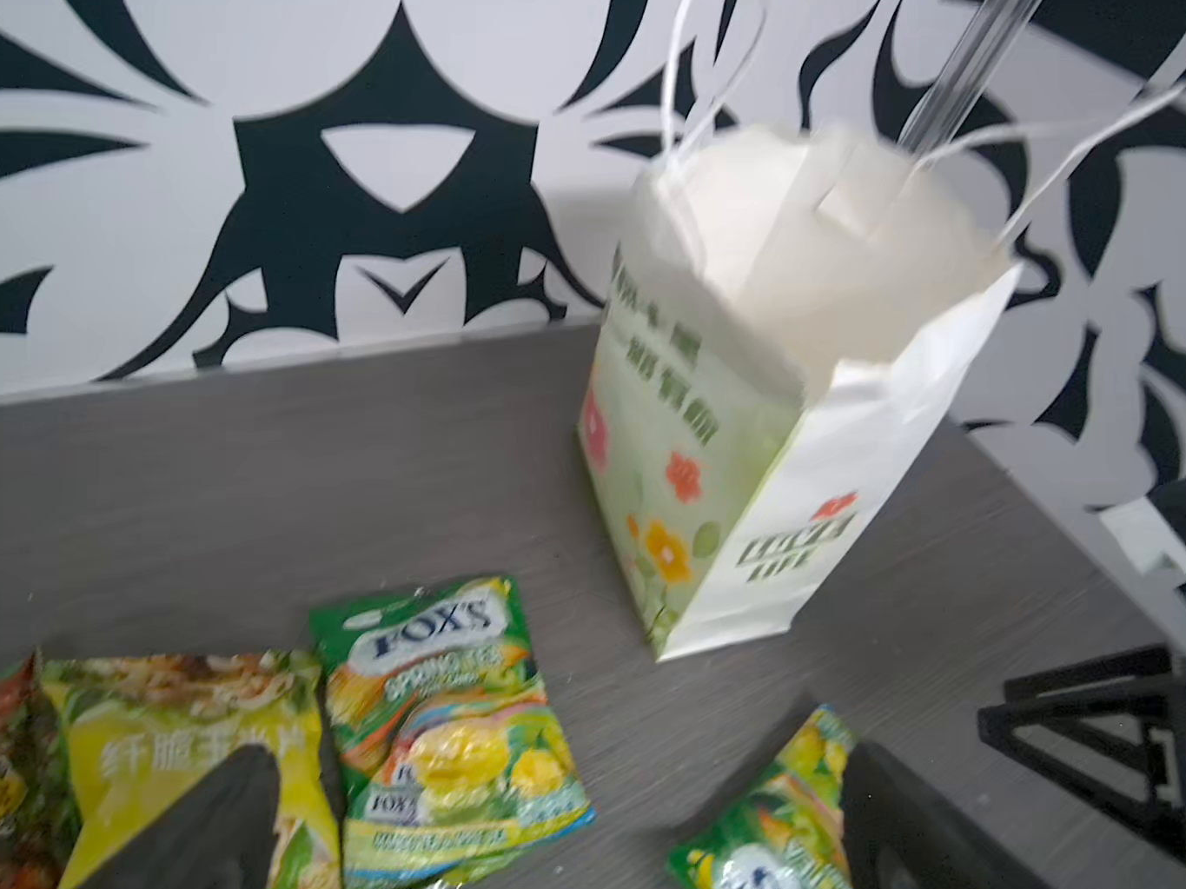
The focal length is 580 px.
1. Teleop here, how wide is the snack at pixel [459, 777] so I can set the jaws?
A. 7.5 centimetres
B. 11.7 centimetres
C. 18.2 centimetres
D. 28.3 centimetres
B. 11.7 centimetres
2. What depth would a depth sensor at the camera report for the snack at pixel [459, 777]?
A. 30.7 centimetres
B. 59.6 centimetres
A. 30.7 centimetres
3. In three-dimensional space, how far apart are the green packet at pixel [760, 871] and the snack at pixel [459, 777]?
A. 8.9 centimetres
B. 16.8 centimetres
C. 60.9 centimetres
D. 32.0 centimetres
B. 16.8 centimetres
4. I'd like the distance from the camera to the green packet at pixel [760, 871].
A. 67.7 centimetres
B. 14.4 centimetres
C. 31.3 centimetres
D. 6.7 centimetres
C. 31.3 centimetres
